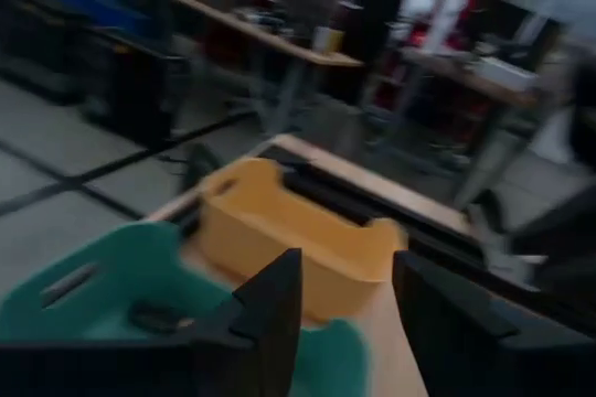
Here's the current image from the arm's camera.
Q1. lateral/vertical alignment correction for the teal bin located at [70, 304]
(in inches)
A1. I'd say 5.1 inches to the left and 2.0 inches down.

Q2. How far to go forward till I'm level with the teal bin, in inches?
A2. Estimated 2.0 inches.

